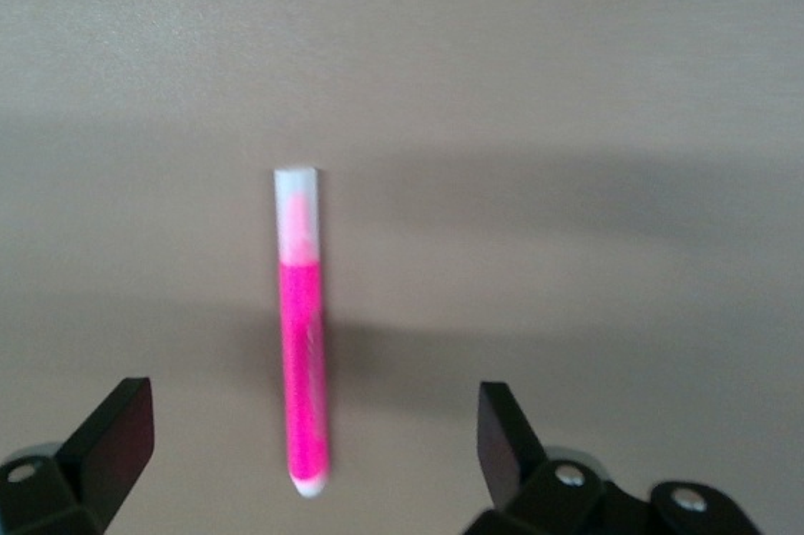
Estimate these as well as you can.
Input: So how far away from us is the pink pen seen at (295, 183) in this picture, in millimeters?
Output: roughly 206 millimeters
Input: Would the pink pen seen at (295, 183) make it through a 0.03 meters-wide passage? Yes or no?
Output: yes
